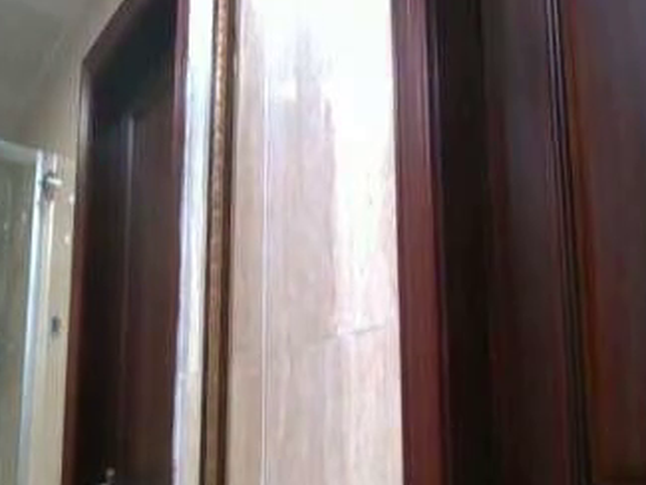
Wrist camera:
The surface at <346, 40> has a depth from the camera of 109.6 cm.
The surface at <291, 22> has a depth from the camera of 122.7 cm.
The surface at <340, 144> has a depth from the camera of 107.5 cm.
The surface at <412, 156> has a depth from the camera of 92.4 cm.
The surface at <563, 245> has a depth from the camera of 85.4 cm.
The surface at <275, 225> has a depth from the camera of 117.5 cm.
